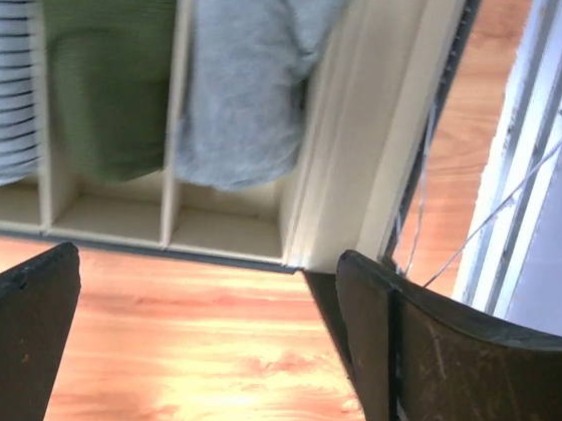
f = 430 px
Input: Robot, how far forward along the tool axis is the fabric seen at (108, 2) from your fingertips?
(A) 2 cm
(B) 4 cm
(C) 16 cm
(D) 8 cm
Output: D
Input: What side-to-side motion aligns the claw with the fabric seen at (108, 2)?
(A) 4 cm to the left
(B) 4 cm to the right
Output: A
